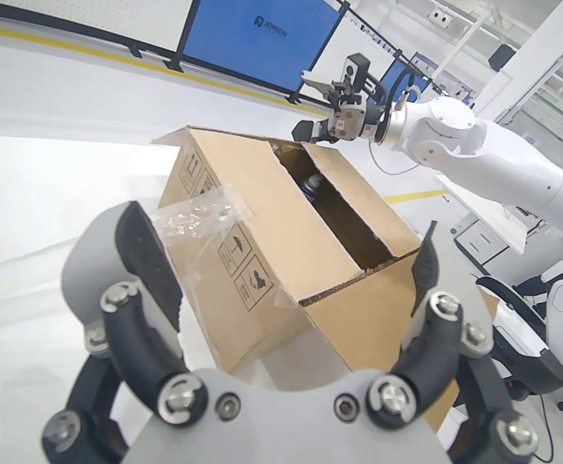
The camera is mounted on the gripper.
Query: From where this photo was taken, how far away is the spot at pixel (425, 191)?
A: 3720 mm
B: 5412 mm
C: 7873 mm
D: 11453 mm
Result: A
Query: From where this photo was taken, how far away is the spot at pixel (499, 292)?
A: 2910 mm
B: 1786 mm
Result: B
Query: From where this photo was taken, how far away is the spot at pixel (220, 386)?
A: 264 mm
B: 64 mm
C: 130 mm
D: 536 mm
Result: B
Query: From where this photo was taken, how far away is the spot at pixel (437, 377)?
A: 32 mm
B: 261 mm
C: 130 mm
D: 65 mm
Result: D
